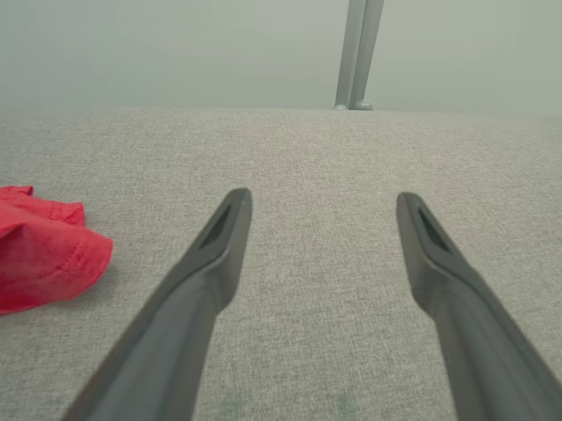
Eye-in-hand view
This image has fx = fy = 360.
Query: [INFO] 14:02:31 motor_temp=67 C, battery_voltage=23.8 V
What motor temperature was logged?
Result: 67 C
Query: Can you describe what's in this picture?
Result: Two grey gripper fingers reach over a speckled grey surface, with a piece of red fabric at the left edge and a grey post in front of a pale background at the back.
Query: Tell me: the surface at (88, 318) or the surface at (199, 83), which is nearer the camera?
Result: The surface at (88, 318)
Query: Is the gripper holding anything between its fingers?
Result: No, nothing
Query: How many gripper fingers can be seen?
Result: Two
